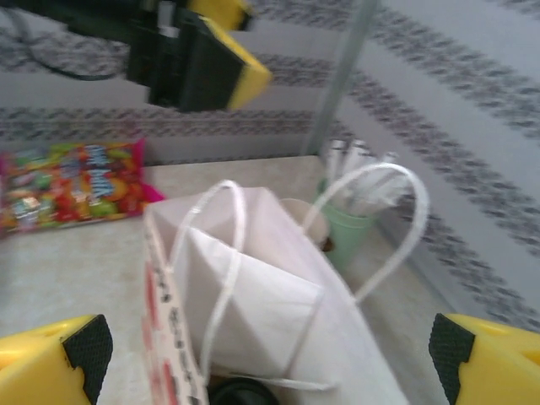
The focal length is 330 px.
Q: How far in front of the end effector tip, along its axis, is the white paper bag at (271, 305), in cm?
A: 16.0 cm
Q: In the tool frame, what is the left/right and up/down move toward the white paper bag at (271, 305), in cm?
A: right 0.1 cm / down 13.6 cm
